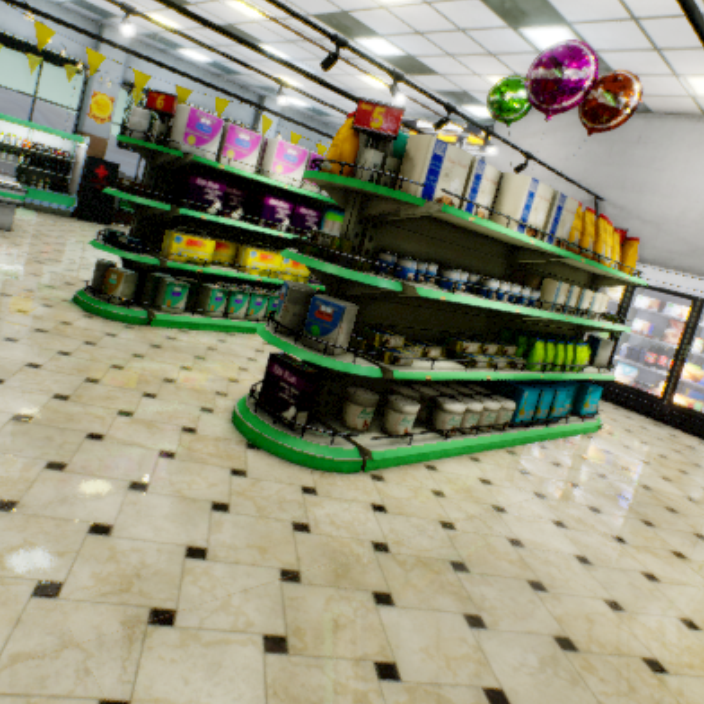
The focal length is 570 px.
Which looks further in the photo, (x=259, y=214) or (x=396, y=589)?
(x=259, y=214)

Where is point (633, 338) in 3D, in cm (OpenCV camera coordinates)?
(482, -27, 969)

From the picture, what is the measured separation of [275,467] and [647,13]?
265 inches

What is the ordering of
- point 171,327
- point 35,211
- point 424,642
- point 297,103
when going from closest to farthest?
point 424,642
point 171,327
point 35,211
point 297,103

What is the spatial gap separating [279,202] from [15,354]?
3542 mm

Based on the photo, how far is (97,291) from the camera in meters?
6.60

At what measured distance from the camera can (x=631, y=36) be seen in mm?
7046

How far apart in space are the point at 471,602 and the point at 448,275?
2196 millimetres

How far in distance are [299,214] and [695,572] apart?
18.1ft

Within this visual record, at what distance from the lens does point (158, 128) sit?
6.23 metres

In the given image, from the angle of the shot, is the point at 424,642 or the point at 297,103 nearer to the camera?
the point at 424,642

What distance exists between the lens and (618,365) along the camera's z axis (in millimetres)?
9543

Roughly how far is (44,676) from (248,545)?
1076 millimetres

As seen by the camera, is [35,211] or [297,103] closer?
[35,211]

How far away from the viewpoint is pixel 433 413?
491cm

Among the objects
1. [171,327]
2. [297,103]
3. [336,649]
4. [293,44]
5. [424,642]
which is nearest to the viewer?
[336,649]

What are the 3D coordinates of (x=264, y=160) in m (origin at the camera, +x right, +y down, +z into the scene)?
(-1.06, -2.38, 6.89)

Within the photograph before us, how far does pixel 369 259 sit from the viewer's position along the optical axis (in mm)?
3929

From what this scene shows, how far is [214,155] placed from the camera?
252 inches

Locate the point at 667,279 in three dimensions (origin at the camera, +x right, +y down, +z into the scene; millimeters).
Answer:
(4910, -1164, 8694)

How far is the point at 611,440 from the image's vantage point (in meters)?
6.88

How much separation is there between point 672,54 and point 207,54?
11457mm

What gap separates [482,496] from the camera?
425 centimetres
